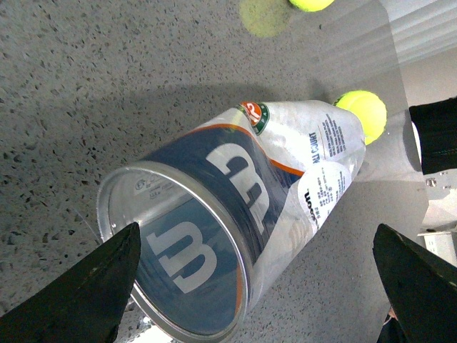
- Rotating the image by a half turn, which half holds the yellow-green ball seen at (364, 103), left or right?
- left
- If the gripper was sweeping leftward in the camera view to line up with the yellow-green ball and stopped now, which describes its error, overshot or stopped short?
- overshot
